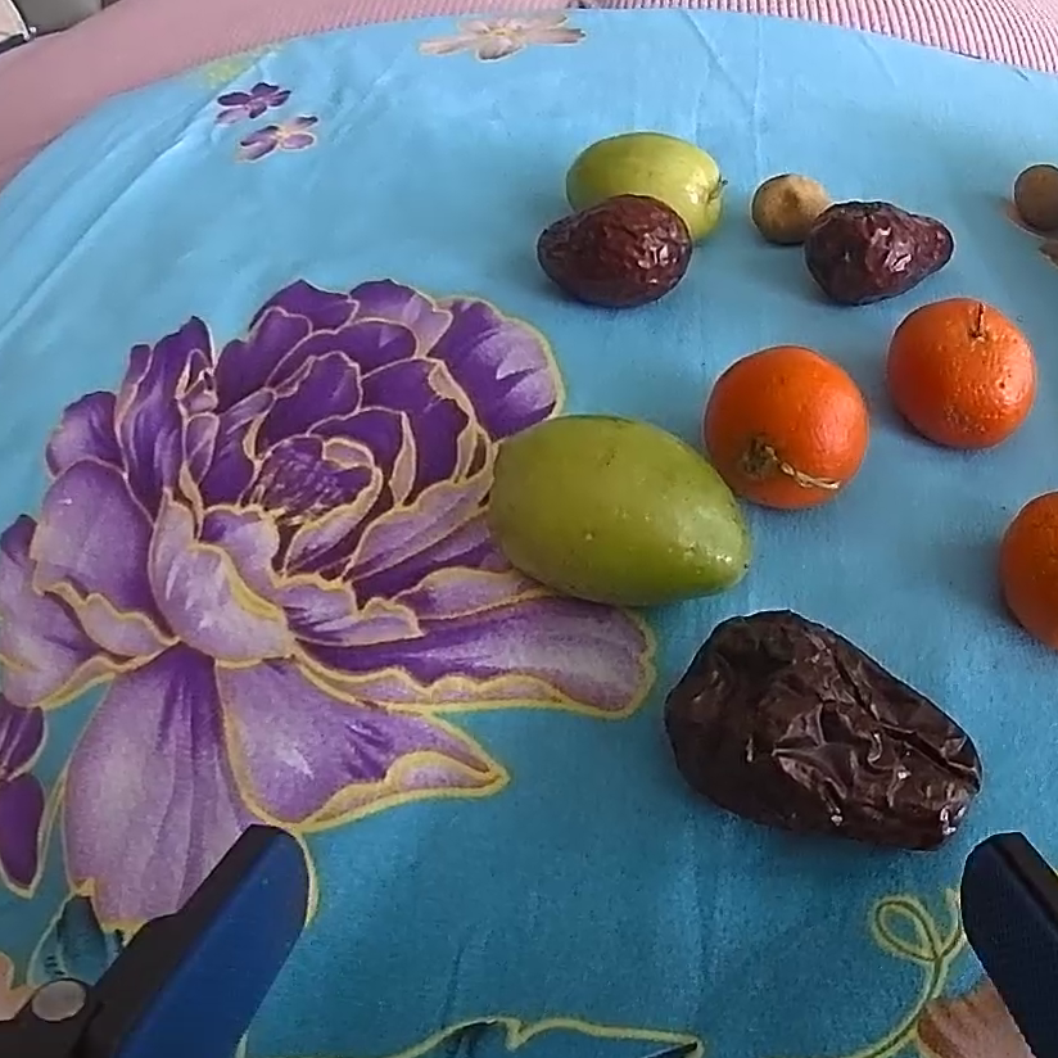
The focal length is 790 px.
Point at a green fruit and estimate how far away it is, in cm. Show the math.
Location: (611, 511)
Opposite edges: (492, 493), (746, 529)
Size in the image = √((746 - 492)² + (529 - 493)²) = 257 px
Actual size ≈ 4.9 cm
Depth = focal length × actual size / size in the image = 790 × 4.9 / 257 = 15.1 cm
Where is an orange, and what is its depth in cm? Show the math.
Location: (790, 424)
Opposite edges: (728, 369), (843, 485)
Size in the image = √((843 - 728)² + (485 - 369)²) = 163 px
Actual size ≈ 3.5 cm
Depth = focal length × actual size / size in the image = 790 × 3.5 / 163 = 17.0 cm
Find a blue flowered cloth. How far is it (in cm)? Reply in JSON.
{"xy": [126, 563], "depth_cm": 16.5}
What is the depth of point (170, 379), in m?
0.199
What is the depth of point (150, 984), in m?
0.065
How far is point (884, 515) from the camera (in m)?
0.172
